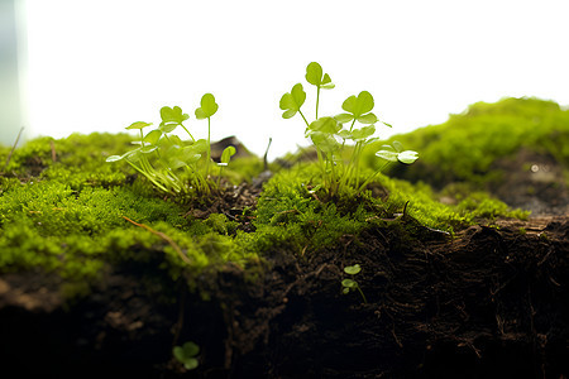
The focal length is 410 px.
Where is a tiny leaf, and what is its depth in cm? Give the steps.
Position in the image: (292, 101)
Opposite edges: (283, 118), (301, 85)
Size in pixels = sqrt((301 - 283)**2 + (118 - 85)**2) = 38 px
Actual size ~ 1.4 cm
Depth = focal length * actual size / size in pixels = 410 * 1.4 / 38 = 15.1 cm
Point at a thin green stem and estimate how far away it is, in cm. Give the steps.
Position in the image: (209, 147)
Opposite edges: (206, 177), (209, 118)
Size in pixels = sqrt((209 - 206)**2 + (177 - 118)**2) = 59 px
Actual size ~ 2.3 cm
Depth = focal length * actual size / size in pixels = 410 * 2.3 / 59 = 16.0 cm
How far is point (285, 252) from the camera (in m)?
0.14
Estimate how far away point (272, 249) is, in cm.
13.7
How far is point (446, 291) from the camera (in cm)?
14.4
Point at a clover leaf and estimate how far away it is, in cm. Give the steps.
Position in the image: (358, 109)
Opposite edges: (335, 118), (373, 104)
Size in pixels = sqrt((373 - 335)**2 + (118 - 104)**2) = 40 px
Actual size ~ 1.5 cm
Depth = focal length * actual size / size in pixels = 410 * 1.5 / 40 = 15.4 cm
